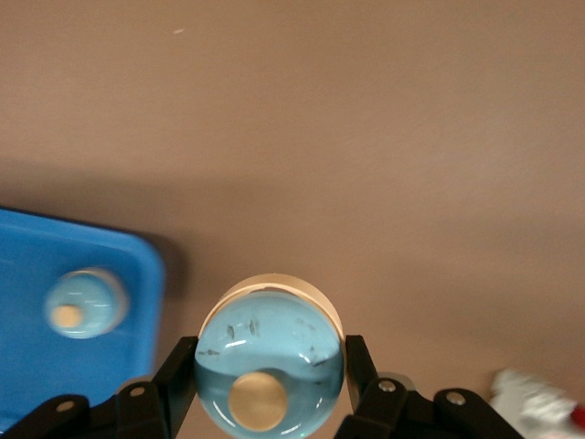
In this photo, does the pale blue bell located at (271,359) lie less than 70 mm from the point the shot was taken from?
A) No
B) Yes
A) No
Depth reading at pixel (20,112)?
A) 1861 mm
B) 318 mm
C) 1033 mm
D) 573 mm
B) 318 mm
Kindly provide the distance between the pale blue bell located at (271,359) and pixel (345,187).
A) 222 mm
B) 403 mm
A) 222 mm
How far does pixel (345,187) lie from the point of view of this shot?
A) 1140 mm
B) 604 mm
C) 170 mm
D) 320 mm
D) 320 mm
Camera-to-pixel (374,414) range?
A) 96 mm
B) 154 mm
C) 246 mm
A) 96 mm
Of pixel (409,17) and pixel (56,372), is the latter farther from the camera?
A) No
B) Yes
B) Yes
